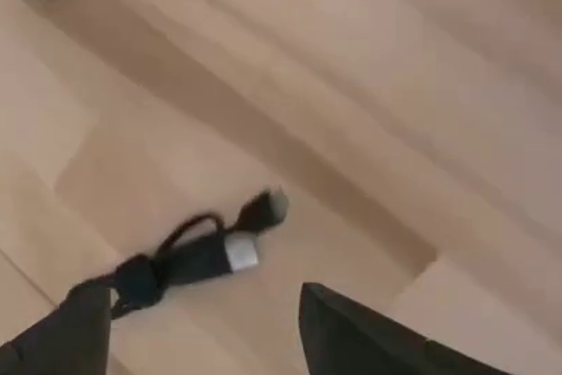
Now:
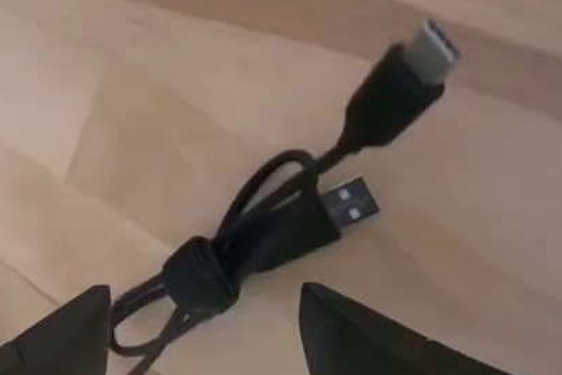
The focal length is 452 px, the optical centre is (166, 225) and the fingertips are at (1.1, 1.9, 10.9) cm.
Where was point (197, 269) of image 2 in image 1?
[139, 275]
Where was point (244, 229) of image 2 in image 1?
[172, 256]
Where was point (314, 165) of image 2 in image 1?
[222, 229]
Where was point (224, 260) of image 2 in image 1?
[157, 273]
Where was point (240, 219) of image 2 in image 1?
[171, 249]
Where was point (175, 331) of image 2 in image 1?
[115, 314]
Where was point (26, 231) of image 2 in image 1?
[12, 220]
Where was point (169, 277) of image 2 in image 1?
[119, 276]
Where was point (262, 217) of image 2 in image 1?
[185, 251]
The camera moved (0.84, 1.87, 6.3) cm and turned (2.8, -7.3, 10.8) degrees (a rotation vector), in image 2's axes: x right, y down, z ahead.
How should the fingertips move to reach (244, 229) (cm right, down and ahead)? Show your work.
Same point in image 1: (172, 256)
Lens distortion: small
With the camera's turn undone = (172, 256) rotated by (-2.8, 7.3, -10.8) degrees = (238, 271)
Disparity in y = 271 − 229 = 42 px
Pixels from centre = 271 − 225 = 46 px
Depth = (focal length × move down − pixels from centre × move ahead) ÷ disparity = (452 × 1.87 − 46 × 6.3) ÷ 42 = (845.24 − 289.8) ÷ 42 = 555.44 ÷ 42 = 13.2 cm
Right of the camera = (x − centre x) × depth ÷ focal length = (244 − 166) × 13.2 ÷ 452 = 2.3 cm
Down from the camera = (y − centre y) × depth ÷ focal length = (229 − 225) × 13.2 ÷ 452 = 0.1 cm
From the fingertips = (right, down, depth) − fingertips = (2.3, 0.1, 13.2) − (1.1, 1.9, 10.9) = (1.2, -1.8, 2.3) cm
Between the fingers? no
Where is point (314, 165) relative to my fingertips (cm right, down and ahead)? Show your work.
Same point in image 1: (222, 229)
Lens distortion: small
With the camera's turn undone = (222, 229) rotated by (-2.8, 7.3, -10.8) degrees = (283, 235)
Disparity in y = 235 − 165 = 70 px
Pixels from centre = 235 − 225 = 10 px
Depth = (focal length × move down − pixels from centre × move ahead) ÷ disparity = (452 × 1.87 − 10 × 6.3) ÷ 70 = (845.24 − 63) ÷ 70 = 782.24 ÷ 70 = 11.2 cm
Right of the camera = (x − centre x) × depth ÷ focal length = (314 − 166) × 11.2 ÷ 452 = 3.7 cm
Down from the camera = (y − centre y) × depth ÷ focal length = (165 − 225) × 11.2 ÷ 452 = -1.5 cm
From the fingertips = (right, down, depth) − fingertips = (3.7, -1.5, 11.2) − (1.1, 1.9, 10.9) = (2.6, -3.4, 0.3) cm
Between the fingers? no
